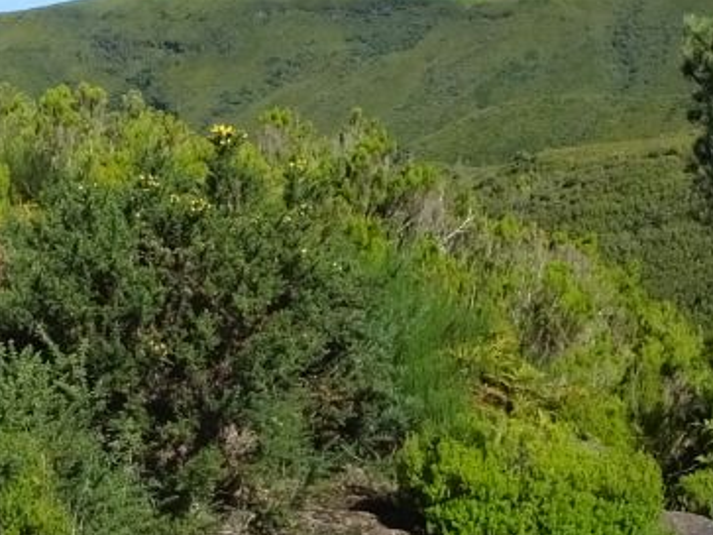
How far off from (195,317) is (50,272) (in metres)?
0.79

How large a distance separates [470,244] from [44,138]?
438 centimetres

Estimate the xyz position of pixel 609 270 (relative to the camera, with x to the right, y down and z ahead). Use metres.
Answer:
(2.39, 0.03, 14.23)

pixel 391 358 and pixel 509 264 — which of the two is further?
pixel 509 264

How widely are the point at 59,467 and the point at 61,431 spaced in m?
0.25

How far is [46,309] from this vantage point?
7.39 meters

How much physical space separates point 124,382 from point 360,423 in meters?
1.79

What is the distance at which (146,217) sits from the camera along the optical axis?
25.0 ft

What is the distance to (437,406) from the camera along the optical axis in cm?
873

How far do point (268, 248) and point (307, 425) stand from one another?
3.74 ft

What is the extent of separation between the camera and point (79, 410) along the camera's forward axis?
706 centimetres

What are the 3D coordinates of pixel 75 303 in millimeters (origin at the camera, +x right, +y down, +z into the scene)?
(-1388, 180, 7269)

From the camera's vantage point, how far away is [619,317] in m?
12.6

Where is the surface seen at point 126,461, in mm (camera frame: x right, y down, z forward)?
(-1099, 924, 7030)

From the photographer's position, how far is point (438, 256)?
1168 centimetres

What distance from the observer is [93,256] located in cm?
738

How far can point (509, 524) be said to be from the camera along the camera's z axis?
24.0 feet

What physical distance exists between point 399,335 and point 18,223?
241cm

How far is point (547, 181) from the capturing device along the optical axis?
64765 mm
